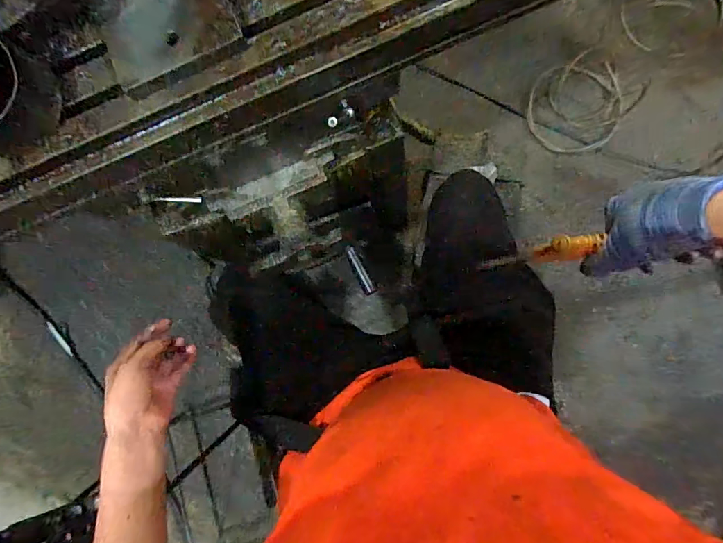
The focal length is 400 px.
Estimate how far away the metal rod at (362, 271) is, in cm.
60.4
